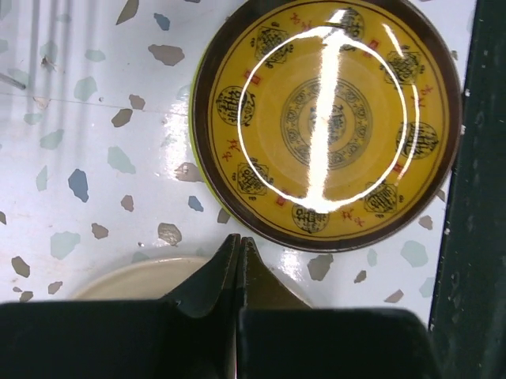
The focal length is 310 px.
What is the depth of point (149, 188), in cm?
18.7
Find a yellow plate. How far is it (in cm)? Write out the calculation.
Location: (326, 102)
Edges: (191, 125), (460, 125)
Span in the image = 460 - 191 = 269 px
True span ≈ 15.3 cm
Depth = focal length * true span / span in the image = 310 * 15.3 / 269 = 17.6 cm
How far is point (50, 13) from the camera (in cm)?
17.5
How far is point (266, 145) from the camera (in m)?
0.18
